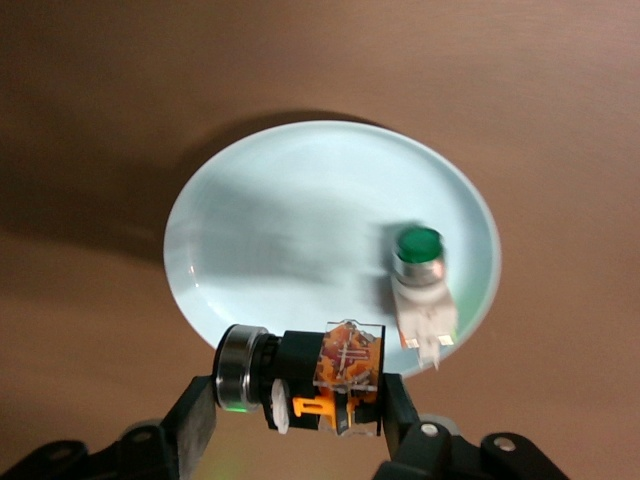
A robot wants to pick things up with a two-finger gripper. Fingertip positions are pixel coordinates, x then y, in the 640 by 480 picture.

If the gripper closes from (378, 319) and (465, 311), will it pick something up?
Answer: Yes

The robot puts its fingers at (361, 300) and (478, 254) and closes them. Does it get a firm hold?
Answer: Yes

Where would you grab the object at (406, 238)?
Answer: [[373, 291], [467, 278]]

